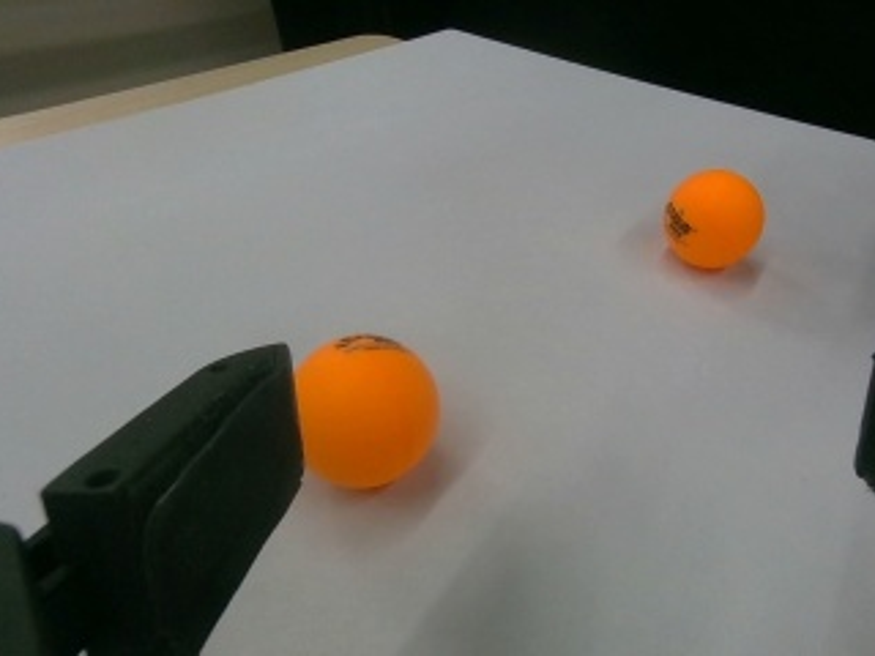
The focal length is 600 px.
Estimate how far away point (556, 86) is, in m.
0.423
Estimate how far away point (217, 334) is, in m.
0.207
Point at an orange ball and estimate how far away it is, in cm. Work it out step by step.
Location: (365, 386)
Edge pixels: (359, 334), (378, 483)
Apparent span = √((378 − 359)² + (483 − 334)²) = 150 px
Real span ≈ 3.8 cm
Depth = focal length × real span ÷ apparent span = 600 × 3.8 ÷ 150 = 15.2 cm
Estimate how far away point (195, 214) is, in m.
0.266
